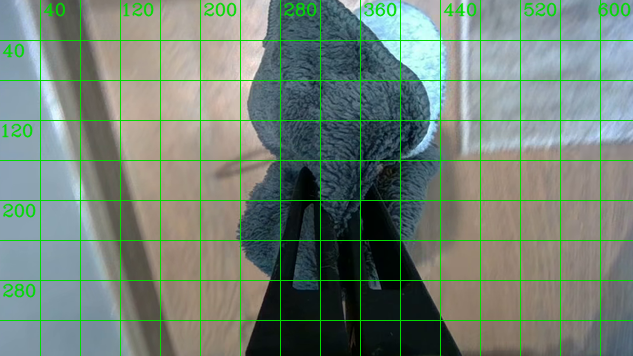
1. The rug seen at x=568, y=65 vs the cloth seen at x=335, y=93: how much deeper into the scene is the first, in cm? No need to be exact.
29 centimetres
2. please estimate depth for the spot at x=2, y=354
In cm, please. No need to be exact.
30 centimetres
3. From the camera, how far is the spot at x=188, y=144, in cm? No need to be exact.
45 centimetres
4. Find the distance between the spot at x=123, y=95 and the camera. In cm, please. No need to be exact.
44 centimetres
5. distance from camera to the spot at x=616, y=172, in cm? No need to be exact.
44 centimetres
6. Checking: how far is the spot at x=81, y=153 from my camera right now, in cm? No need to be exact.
40 centimetres
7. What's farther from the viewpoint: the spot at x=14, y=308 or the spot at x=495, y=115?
the spot at x=495, y=115
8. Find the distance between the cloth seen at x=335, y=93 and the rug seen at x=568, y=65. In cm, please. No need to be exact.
39 centimetres
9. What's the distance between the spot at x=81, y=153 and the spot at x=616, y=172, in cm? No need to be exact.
59 centimetres
